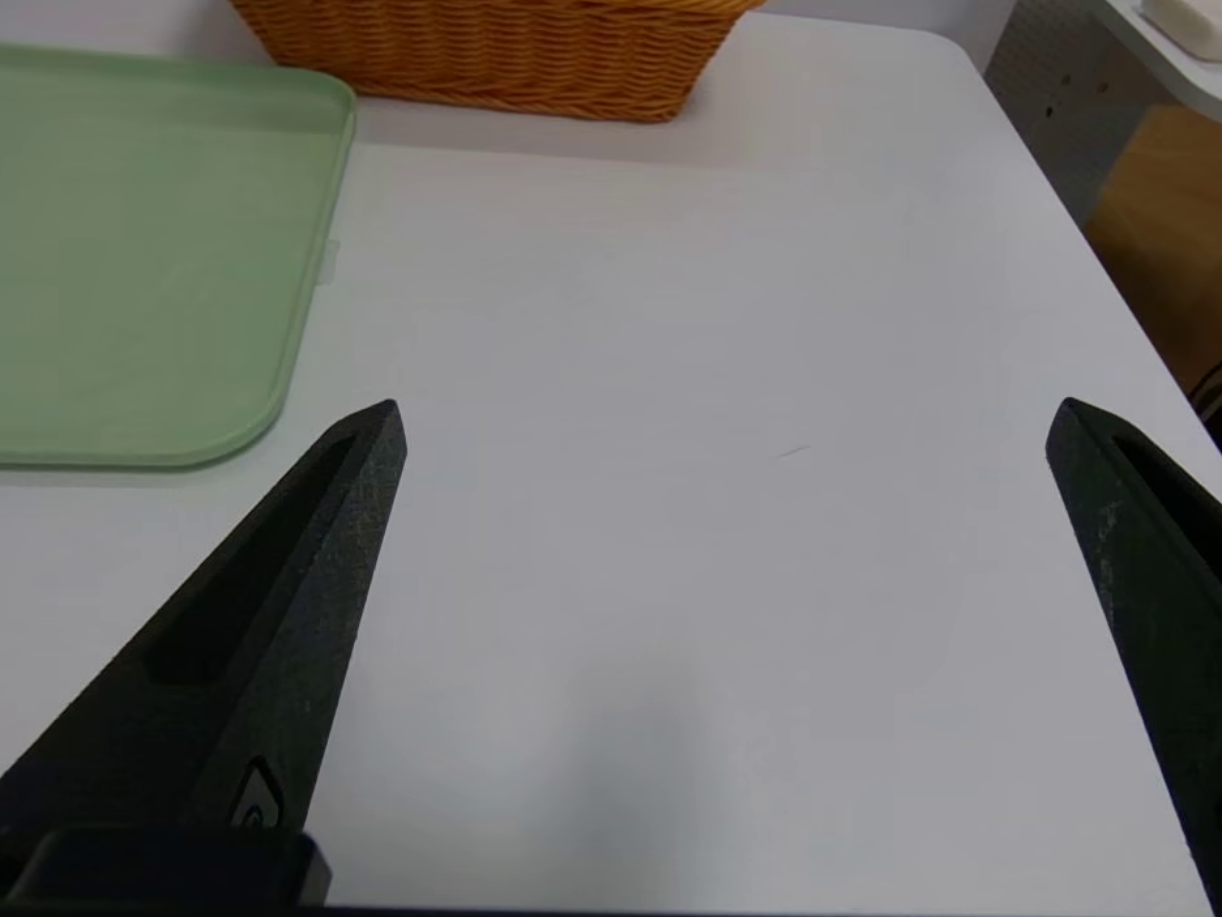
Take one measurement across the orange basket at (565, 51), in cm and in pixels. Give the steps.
Physical size ~ 23.3 cm
Edges: (270, 54), (713, 54)
Apparent size = 713 - 270 = 443 px
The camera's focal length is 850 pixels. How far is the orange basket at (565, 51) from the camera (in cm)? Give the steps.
Depth = focal length * physical size / apparent size = 850 * 23.3 / 443 = 44.7 cm
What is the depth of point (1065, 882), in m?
0.248
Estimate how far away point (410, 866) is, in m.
0.230
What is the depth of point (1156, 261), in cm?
180.0
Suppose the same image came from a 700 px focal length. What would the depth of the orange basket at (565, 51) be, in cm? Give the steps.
Depth = focal length * physical size / apparent size = 700 * 23.3 / 443 = 36.8 cm
